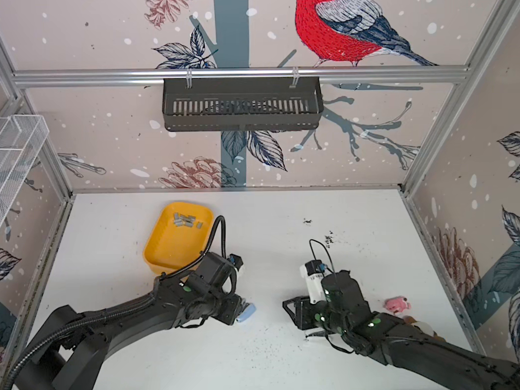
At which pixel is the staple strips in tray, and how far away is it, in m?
(179, 219), 1.147 m
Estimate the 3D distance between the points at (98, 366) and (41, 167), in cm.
87.6
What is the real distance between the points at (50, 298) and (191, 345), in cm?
41.5
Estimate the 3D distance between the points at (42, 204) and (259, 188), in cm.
72.5
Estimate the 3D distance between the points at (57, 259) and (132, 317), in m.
0.65
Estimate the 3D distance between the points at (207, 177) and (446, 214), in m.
0.77
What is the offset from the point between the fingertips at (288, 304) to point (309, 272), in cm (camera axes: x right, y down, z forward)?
3.1, -8.9, -8.2
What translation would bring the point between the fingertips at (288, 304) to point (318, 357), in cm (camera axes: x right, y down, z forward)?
7.2, 12.9, -0.4
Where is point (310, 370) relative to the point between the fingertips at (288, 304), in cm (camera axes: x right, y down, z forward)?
4.8, 15.4, -1.9
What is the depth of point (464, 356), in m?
0.50
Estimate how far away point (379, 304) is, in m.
0.96
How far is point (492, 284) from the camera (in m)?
0.88
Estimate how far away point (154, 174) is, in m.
1.24
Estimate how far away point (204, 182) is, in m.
1.26
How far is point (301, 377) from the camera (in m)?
0.84
